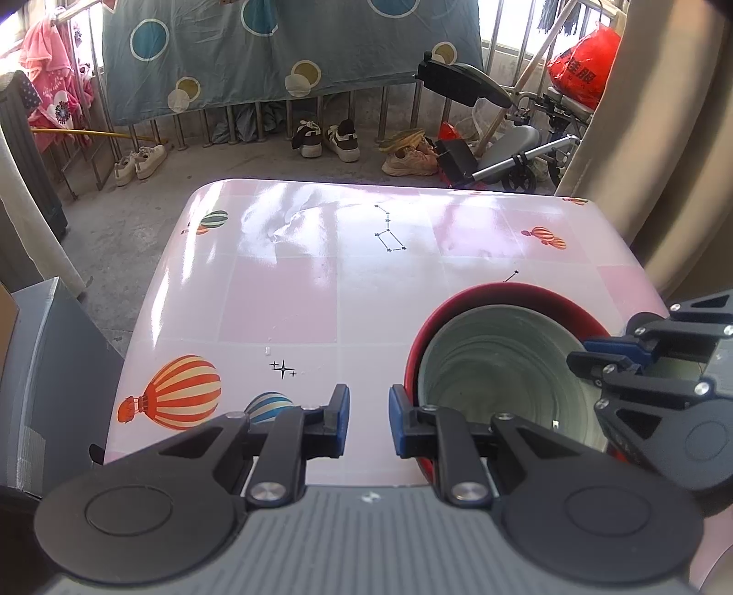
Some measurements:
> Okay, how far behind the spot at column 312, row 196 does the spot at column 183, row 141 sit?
How much farther the spot at column 183, row 141 is than the spot at column 312, row 196 from the camera: 1.09 m.
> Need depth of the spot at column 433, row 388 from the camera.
The range from the camera to the spot at column 433, row 388 is 0.19 m.
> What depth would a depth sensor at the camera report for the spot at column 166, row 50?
Measured from the camera, the spot at column 166, row 50 is 1.03 m away.
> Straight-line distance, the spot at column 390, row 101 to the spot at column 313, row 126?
The straight-line distance between the spot at column 390, row 101 and the spot at column 313, row 126 is 0.40 m.
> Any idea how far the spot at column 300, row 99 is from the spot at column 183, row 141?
Between the spot at column 300, row 99 and the spot at column 183, row 141, the distance is 0.68 m.
